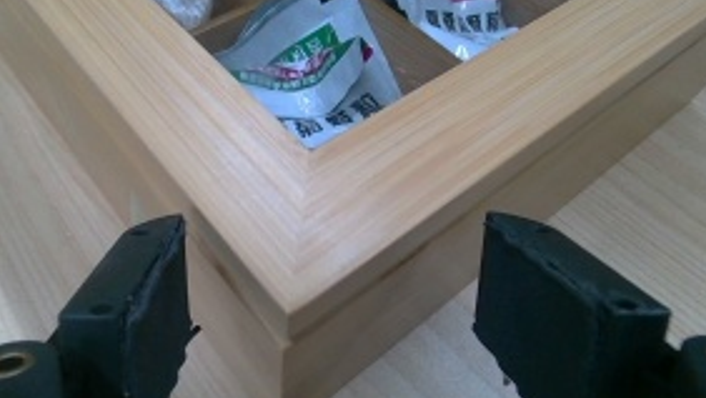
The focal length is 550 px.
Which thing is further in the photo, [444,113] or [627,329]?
[444,113]

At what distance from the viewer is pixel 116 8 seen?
11.2cm

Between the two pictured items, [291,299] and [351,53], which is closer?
[291,299]

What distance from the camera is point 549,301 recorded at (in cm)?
8.3

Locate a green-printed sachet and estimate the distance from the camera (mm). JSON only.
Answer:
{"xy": [309, 63], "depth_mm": 147}

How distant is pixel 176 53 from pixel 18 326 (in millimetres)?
118

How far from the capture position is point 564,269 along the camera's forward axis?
0.082 meters

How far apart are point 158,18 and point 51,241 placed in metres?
0.111

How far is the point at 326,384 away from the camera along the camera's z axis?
0.147 m

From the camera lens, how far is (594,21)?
14.6cm

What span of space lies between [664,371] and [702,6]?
120mm

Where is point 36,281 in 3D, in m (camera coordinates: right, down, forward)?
(-0.108, 0.028, 0.173)

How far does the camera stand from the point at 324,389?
148mm

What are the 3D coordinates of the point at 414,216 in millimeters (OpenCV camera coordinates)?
(11, 3, 106)

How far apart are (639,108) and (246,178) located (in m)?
0.138

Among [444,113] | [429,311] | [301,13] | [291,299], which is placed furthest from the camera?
[429,311]

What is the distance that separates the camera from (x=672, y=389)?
0.234 ft

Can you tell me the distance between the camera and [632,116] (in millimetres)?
185
